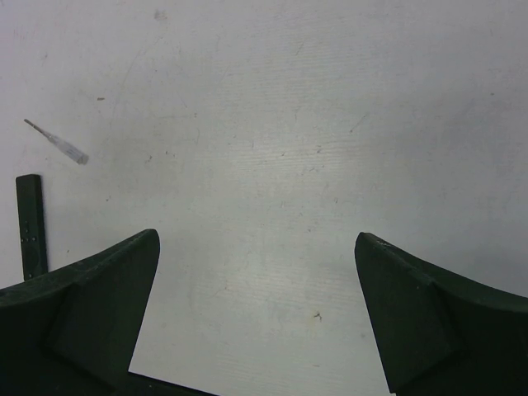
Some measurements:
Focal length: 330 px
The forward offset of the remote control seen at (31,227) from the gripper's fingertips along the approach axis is 174 millimetres.
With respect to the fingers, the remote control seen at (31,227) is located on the left.
